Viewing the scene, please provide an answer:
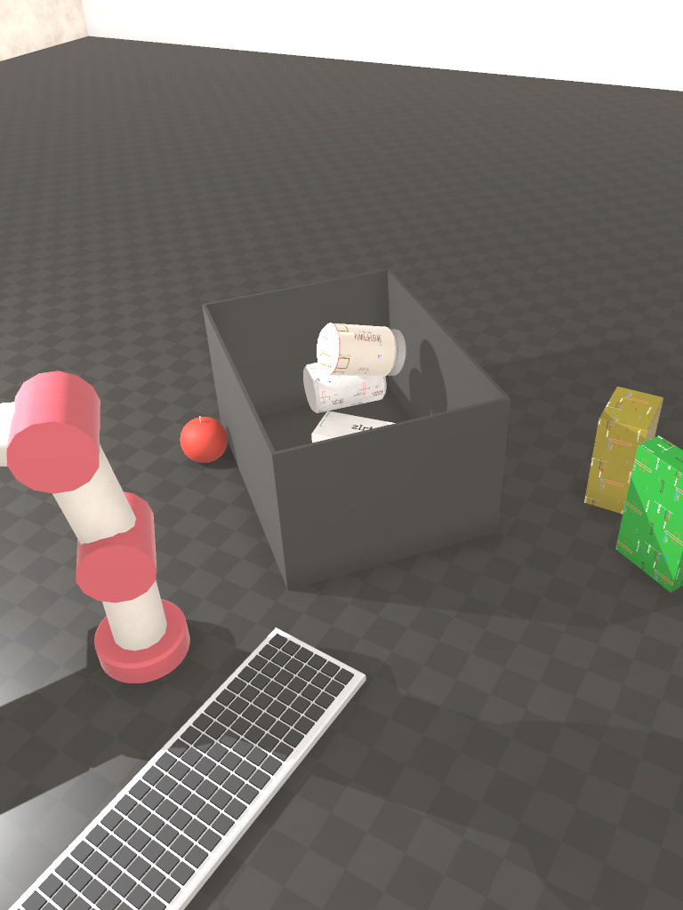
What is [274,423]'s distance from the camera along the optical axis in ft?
4.51

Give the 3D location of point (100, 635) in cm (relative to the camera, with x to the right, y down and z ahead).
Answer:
(-28.4, 21.3, 98.7)

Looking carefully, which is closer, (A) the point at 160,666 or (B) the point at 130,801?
(B) the point at 130,801

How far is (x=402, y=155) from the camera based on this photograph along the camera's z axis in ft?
7.97

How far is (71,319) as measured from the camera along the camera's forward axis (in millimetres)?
1702

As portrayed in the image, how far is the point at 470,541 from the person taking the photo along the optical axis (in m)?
1.14

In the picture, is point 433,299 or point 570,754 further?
point 433,299

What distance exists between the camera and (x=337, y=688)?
93.6 cm

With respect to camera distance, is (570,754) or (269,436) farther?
(269,436)

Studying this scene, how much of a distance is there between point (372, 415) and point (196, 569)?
1.375 feet

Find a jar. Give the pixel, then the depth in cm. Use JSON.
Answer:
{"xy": [360, 350], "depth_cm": 115.7}

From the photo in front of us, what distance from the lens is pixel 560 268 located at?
1.79 meters

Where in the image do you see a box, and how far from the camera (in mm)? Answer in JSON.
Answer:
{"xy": [620, 445], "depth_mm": 1108}

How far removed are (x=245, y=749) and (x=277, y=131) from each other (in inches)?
87.66

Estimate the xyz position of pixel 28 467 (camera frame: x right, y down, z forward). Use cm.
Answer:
(-28.9, 1.2, 77.5)

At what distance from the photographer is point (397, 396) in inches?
55.57

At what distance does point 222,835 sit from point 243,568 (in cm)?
37.6

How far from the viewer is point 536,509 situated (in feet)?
3.88

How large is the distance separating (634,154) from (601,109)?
0.44 m
